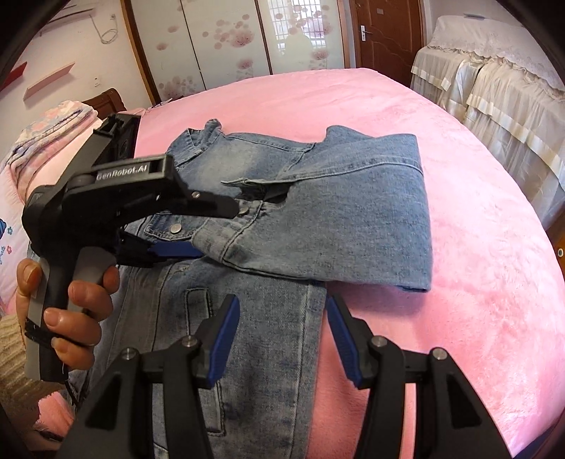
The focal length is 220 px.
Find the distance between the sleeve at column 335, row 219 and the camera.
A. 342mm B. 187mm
B
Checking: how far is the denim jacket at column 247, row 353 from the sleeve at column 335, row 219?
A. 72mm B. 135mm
B
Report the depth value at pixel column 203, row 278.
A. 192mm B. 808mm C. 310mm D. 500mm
A
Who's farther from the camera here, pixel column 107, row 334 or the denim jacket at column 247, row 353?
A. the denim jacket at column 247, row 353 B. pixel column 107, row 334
B
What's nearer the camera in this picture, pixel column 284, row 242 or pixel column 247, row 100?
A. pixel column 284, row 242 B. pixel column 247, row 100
A
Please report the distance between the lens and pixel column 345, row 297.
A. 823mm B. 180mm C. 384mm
B
